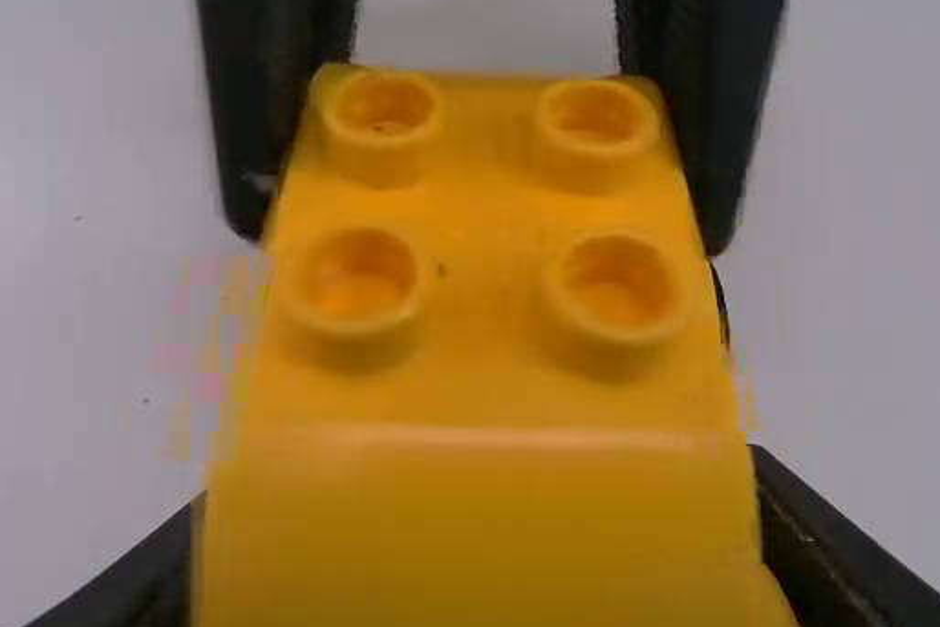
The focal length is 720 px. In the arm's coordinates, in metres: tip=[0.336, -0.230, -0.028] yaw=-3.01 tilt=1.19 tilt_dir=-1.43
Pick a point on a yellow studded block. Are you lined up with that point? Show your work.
Yellow studded block: at (483, 393)
Spot straight below the gripper: (502, 492)
Offset right in the picture: about 0.001 m
Offset up in the picture: about -0.016 m, ignoring height (the point only appears above the landing spot because of the viewpoint)
Picture right, in the arm's axes = (cos(yaw), sin(yaw)) = (cos(-3.01), sin(-3.01)) = (-0.991, -0.131)
Picture up, in the arm's axes = (-sin(yaw), cos(yaw)) = (0.131, -0.991)
Move = offset right * picture right + offset up * picture up = 0.001 * (-0.991, -0.131) + (-0.016) * (0.131, -0.991) = (-0.003, 0.016) m
Goal = tip + move = (0.336, -0.230) + (-0.003, 0.016) = (0.333, -0.214) m
Distance to move = sqrt((-0.003)^2 + 0.016^2) = 0.016 m
Lined up (within 0.02 m)? 0.016 < 0.02, so yes
